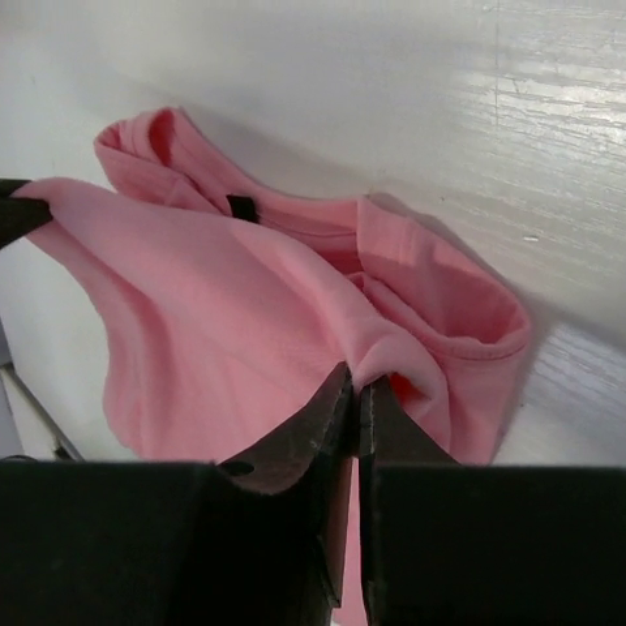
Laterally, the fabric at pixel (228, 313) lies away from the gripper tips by 5.0 centimeters left.
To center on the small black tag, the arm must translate left.
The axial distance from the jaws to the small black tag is 9.7 centimeters.
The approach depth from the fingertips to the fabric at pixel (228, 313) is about 3.8 centimeters.
